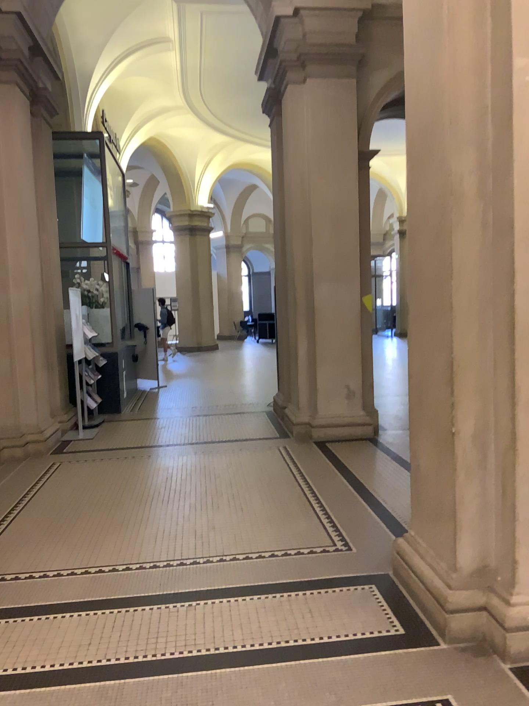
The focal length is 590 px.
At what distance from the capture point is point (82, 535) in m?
3.94

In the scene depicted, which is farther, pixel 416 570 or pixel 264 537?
pixel 264 537

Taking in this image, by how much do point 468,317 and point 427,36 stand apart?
52.5 inches

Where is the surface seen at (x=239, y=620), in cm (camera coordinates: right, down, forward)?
(-11, 132, 282)

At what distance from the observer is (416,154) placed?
2842mm

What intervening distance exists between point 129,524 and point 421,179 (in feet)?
9.72

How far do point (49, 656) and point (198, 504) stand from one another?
1.93 metres

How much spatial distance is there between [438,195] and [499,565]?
5.53 feet

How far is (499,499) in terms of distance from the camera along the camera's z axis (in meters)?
2.64

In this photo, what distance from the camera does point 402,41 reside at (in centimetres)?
292

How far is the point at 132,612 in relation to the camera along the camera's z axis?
9.64ft

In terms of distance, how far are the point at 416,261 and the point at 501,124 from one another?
0.68 meters

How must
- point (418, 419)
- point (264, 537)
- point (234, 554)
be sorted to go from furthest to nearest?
point (264, 537), point (234, 554), point (418, 419)

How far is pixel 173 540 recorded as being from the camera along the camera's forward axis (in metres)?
3.80

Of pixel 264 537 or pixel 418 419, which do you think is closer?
pixel 418 419

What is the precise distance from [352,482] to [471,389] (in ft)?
7.57

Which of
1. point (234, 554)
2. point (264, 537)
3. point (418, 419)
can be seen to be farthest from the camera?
point (264, 537)

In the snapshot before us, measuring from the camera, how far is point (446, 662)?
2459 millimetres

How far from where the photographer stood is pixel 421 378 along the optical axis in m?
2.85

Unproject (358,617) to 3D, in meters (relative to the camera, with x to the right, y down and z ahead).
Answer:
(0.45, 1.30, 2.81)

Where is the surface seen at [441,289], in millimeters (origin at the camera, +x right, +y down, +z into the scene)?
(822, -258, 2713)

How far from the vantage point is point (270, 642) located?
2.63m
